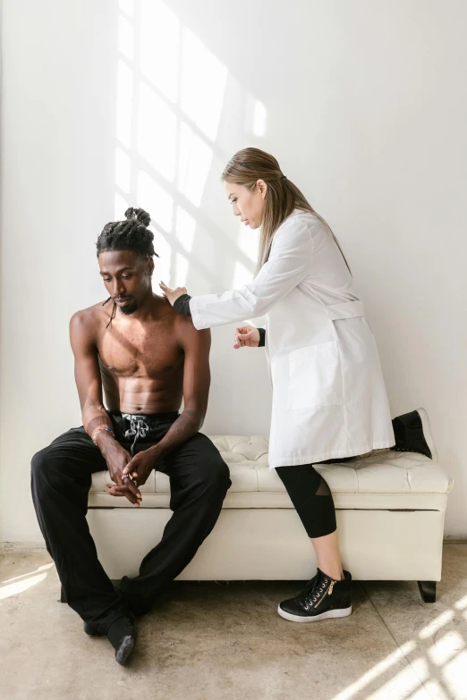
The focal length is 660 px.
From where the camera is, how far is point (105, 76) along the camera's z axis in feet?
9.37

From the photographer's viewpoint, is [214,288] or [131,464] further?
[214,288]

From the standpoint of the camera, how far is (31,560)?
2814 mm

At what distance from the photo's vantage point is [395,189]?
2.95 meters

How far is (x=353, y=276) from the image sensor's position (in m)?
2.99

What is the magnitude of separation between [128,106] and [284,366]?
1.41m

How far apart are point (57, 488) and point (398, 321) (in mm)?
1681

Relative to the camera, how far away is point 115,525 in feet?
7.74

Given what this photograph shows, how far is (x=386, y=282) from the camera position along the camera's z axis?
2992 mm

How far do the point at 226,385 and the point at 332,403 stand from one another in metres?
0.87

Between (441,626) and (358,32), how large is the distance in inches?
95.1

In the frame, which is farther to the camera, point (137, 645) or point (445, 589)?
point (445, 589)

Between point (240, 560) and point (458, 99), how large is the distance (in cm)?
217

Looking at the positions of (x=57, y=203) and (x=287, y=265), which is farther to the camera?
(x=57, y=203)

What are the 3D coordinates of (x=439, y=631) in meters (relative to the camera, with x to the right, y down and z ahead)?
(0.69, 0.94, 2.20)

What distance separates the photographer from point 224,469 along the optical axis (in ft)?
7.45

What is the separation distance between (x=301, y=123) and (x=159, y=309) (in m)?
1.09

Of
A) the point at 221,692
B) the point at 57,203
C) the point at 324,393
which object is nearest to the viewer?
the point at 221,692

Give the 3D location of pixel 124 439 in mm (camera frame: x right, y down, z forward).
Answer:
(-411, 338, 2492)

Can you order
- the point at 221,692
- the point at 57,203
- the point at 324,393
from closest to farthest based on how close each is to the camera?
1. the point at 221,692
2. the point at 324,393
3. the point at 57,203

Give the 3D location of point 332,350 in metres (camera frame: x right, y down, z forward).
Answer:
(0.34, 0.00, 2.25)

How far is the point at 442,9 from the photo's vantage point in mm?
2881

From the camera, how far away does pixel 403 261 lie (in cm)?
298
